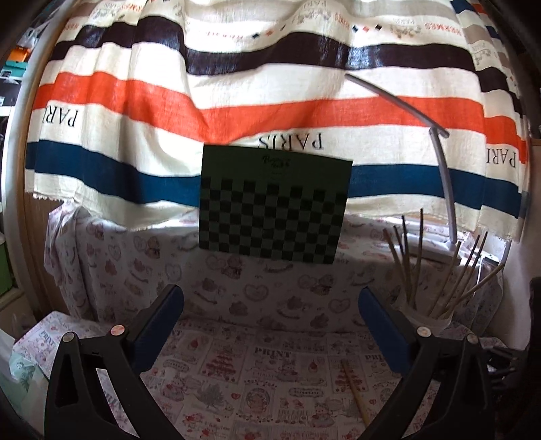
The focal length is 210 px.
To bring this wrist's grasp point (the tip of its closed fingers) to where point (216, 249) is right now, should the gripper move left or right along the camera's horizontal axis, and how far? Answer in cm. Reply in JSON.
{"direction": "left", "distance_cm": 6.5}

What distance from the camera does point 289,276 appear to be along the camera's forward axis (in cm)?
28.1

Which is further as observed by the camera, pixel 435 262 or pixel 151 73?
pixel 435 262

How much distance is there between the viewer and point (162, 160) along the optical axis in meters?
0.27

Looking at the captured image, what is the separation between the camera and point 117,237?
11.05 inches

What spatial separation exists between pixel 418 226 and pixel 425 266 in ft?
0.46

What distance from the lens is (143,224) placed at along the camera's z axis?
11.38 inches

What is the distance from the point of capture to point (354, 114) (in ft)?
1.09

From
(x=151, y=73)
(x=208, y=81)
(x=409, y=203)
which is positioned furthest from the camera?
(x=409, y=203)

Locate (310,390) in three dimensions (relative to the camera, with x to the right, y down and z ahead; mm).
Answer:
(52, 207, 199)

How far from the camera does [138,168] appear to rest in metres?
0.26

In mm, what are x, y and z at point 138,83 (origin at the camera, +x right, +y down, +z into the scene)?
(-189, -206, 202)

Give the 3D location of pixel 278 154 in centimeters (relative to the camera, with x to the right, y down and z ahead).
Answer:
(1.0, -7.7, 21.5)

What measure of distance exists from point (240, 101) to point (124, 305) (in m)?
0.42

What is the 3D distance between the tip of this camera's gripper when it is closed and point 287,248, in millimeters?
120

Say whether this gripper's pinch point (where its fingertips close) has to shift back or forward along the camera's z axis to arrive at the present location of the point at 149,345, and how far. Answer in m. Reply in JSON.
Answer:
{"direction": "back", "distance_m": 0.065}

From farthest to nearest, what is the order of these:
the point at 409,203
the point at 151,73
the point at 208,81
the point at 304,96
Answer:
the point at 409,203 > the point at 304,96 > the point at 208,81 > the point at 151,73

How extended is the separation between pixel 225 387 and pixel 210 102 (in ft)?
1.27

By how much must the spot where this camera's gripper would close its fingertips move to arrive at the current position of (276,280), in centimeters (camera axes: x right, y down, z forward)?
(1.0, 4.1, 15.3)

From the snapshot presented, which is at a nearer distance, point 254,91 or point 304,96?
point 254,91

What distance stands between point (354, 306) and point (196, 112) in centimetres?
38.4

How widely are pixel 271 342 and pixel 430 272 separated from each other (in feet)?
0.96

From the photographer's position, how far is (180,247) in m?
0.28

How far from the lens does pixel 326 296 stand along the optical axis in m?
0.29

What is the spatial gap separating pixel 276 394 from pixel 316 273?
0.569 ft

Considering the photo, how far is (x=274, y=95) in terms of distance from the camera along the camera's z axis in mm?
264

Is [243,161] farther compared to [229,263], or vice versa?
[229,263]
